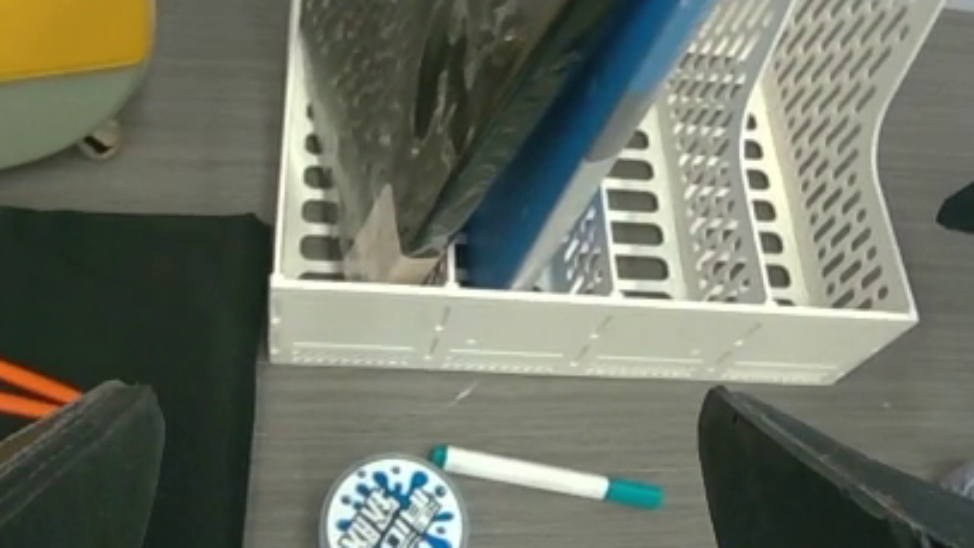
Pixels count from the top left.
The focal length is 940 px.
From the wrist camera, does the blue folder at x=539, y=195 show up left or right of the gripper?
right

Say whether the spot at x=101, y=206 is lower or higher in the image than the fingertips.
higher

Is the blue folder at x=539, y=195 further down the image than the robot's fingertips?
no

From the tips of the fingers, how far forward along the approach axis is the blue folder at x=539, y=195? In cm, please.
20

